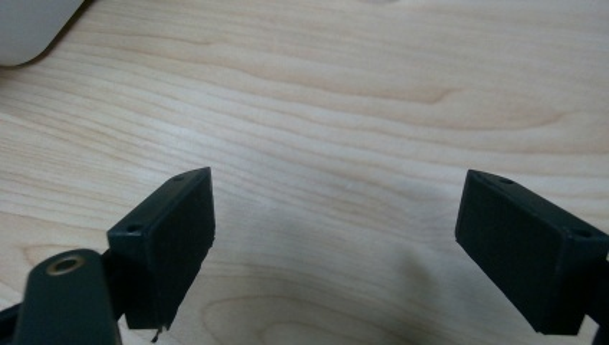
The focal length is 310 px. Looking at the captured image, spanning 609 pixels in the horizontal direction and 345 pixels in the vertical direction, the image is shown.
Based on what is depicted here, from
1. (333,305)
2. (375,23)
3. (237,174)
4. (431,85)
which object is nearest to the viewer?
(333,305)

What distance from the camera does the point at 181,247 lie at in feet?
0.24

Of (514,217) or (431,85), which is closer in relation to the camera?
(514,217)

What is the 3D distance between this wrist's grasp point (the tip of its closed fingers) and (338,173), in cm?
2.3

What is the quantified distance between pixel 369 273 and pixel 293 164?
0.178ft

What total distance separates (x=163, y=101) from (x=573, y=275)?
167 mm

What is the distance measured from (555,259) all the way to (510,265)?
0.01m

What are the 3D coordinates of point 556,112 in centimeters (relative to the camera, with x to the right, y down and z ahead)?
(12.1, -2.8, 14.8)

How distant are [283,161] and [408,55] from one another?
9.4 cm

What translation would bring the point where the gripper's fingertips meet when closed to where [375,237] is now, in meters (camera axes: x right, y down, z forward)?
(0.019, 0.019, 0.008)

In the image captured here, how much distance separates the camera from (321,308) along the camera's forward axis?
109 mm

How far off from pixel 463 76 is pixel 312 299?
0.13 m

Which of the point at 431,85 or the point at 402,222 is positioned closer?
the point at 402,222

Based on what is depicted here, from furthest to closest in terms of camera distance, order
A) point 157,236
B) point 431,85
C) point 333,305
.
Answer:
point 431,85 → point 333,305 → point 157,236

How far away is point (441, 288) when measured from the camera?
111 millimetres

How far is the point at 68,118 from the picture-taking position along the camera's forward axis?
15.2 centimetres

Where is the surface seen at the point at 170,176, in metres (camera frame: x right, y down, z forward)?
(-0.058, 0.002, 0.136)

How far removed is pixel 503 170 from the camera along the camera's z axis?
5.27 inches

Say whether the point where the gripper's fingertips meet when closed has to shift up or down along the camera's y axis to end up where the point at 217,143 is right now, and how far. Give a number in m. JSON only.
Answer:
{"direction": "up", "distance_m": 0.020}

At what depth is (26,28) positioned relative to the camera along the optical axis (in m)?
0.16

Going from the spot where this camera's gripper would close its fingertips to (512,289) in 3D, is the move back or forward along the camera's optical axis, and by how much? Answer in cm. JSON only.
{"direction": "back", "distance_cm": 3.8}

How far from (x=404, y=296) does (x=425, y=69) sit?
0.12 m

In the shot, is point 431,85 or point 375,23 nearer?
point 431,85

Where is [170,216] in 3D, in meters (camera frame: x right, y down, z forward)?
(-0.030, 0.010, 0.070)

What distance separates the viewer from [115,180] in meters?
0.14

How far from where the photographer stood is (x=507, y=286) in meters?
0.08

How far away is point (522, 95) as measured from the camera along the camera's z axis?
15.4 centimetres
